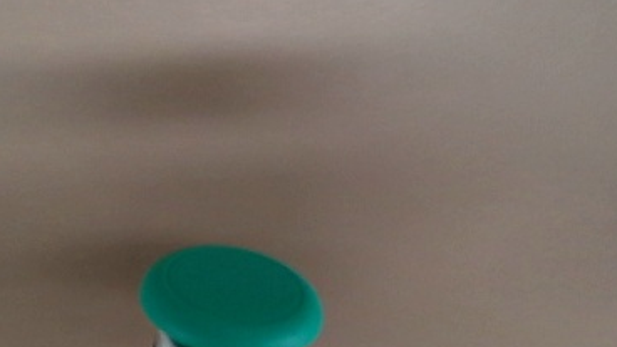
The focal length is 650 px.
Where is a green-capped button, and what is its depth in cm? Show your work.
Pixel: (230, 305)
Edge pixels: (143, 284), (320, 325)
Span in pixels = sqrt((320 - 143)**2 + (325 - 284)**2) = 182 px
Physical span ~ 3.9 cm
Depth = focal length * physical span / span in pixels = 650 * 3.9 / 182 = 13.9 cm
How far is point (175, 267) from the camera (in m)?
0.149
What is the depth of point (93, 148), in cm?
31.7
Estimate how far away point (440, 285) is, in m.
0.332
